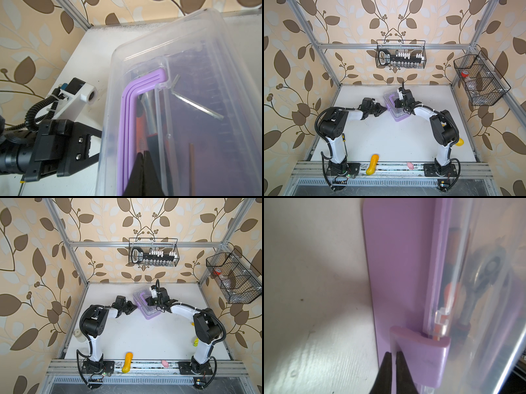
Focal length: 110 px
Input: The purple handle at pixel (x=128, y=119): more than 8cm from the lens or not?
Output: yes
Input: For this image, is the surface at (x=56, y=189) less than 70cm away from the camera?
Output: yes
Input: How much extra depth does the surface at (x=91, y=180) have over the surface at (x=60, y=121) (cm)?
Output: around 9.4cm
